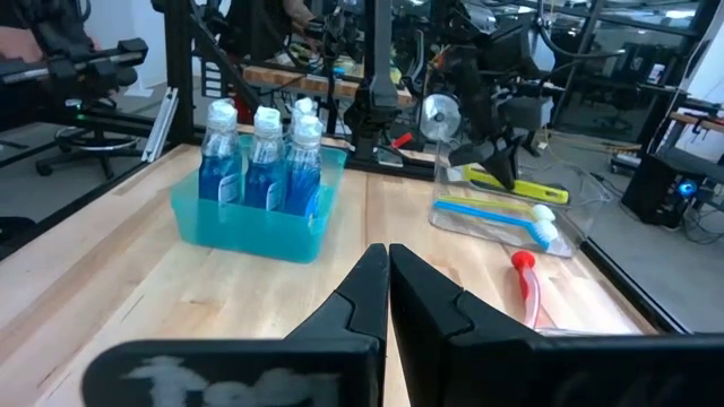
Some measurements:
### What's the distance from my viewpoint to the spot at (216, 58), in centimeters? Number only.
67.8

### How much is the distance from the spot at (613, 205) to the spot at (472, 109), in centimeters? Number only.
348.5

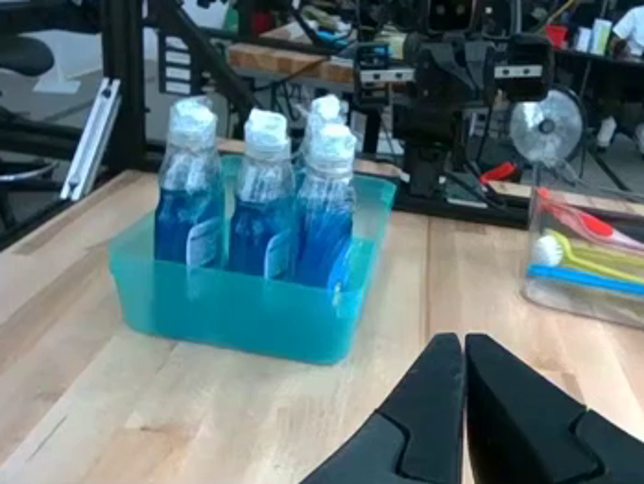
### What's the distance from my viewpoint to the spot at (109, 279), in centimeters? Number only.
53.8

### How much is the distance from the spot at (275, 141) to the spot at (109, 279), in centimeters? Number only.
22.4

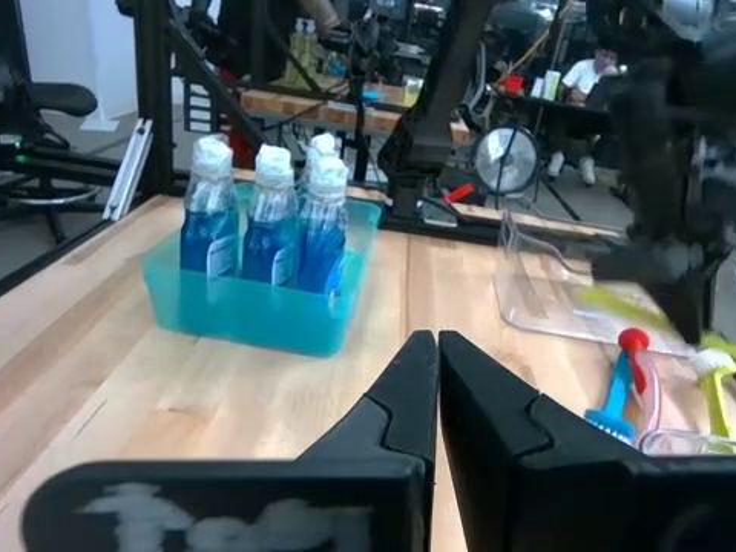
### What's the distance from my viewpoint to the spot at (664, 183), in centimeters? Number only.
33.0

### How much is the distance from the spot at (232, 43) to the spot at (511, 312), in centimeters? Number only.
156.6

